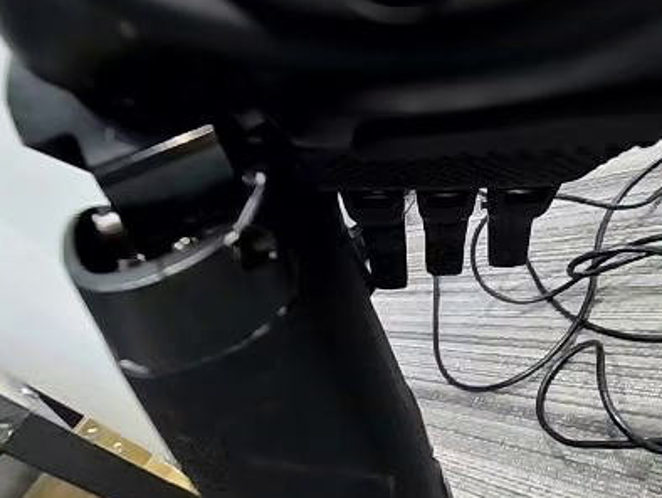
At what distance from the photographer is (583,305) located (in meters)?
0.408

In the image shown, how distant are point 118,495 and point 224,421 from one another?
0.282m

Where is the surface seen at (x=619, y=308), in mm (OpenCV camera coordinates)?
(234, 47, 388)

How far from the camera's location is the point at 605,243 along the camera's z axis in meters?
0.446

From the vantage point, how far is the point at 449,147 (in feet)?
0.202

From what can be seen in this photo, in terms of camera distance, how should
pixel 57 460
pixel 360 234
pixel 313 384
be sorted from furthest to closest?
pixel 57 460
pixel 360 234
pixel 313 384

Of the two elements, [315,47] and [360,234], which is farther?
[360,234]

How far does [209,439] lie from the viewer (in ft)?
0.218

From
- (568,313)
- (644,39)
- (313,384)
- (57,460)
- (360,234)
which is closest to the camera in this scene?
(644,39)

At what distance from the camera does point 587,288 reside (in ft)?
1.396

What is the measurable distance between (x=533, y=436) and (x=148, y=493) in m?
0.271

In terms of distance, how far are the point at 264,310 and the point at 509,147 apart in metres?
0.035

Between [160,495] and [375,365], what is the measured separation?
29.3cm

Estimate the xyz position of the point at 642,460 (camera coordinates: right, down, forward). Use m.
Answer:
(0.202, 0.136, 0.295)

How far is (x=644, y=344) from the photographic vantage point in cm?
35.2

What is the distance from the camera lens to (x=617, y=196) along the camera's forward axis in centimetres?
47.8

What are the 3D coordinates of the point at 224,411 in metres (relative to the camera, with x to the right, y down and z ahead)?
(-0.014, 0.021, 0.065)

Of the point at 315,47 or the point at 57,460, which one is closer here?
the point at 315,47

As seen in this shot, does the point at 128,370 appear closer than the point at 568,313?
Yes

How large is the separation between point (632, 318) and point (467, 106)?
395 millimetres

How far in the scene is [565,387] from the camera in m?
0.371

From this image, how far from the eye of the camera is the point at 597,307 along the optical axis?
1.324 feet

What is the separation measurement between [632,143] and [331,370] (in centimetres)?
4.7
